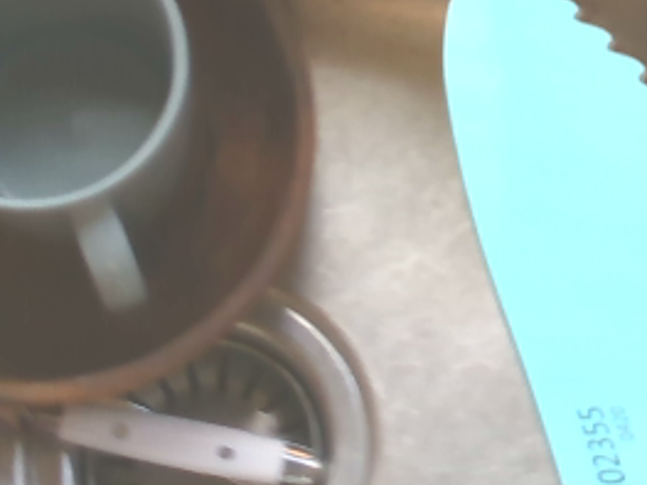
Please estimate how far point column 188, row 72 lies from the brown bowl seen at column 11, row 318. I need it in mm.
111 mm.

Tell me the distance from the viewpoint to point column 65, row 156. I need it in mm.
504 mm.

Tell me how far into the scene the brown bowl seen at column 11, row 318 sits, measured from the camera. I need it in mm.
488 mm.

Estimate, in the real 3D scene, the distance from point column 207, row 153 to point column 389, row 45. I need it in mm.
81 mm.

